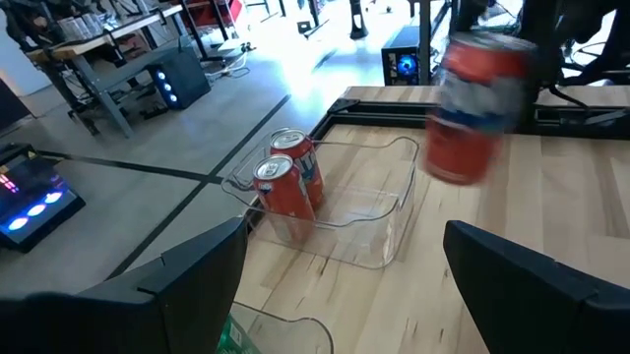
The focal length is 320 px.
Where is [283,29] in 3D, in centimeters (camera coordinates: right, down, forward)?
(-55.0, -236.4, 496.7)

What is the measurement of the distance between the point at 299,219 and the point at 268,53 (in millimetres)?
4324

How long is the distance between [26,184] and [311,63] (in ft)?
9.21

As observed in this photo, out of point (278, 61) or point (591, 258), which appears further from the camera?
point (278, 61)

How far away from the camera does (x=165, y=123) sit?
3.23 metres

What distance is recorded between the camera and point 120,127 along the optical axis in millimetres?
3145

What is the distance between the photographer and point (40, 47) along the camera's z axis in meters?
2.84

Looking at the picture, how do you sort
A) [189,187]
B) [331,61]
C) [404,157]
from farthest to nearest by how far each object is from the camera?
[331,61] > [189,187] > [404,157]

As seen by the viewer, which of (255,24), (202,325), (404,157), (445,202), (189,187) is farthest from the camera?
(255,24)

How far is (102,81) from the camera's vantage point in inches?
116.26

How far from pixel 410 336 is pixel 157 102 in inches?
153.98

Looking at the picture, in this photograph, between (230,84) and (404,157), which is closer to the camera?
(404,157)

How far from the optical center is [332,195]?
54.9 cm

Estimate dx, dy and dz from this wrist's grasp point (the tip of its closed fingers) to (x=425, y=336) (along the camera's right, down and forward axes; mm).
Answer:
(106, 150, 232)

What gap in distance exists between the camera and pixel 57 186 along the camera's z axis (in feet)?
7.41

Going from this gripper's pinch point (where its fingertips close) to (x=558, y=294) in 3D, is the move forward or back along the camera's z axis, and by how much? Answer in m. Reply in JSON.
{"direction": "back", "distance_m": 0.047}

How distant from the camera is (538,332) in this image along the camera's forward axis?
0.07 metres

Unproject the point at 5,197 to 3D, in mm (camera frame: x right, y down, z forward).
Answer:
(-1990, 110, 2008)

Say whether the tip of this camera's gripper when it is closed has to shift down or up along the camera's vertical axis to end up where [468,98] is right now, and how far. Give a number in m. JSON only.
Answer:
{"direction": "up", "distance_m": 0.080}

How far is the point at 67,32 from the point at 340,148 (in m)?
3.34

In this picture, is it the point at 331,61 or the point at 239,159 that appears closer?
the point at 239,159

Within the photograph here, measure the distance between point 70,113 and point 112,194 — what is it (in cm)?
192.8

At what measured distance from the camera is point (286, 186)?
0.41 metres

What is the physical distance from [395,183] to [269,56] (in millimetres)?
4108

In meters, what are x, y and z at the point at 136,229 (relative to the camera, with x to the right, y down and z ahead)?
(-1.150, 0.315, 2.001)

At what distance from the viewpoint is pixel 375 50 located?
3.54 metres

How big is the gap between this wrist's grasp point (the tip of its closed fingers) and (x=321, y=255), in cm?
35.9
